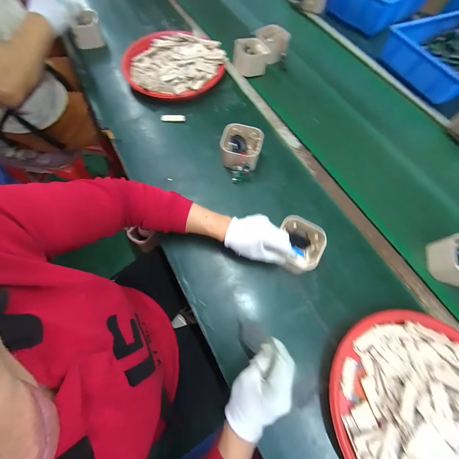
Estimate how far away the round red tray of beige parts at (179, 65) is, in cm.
64.5
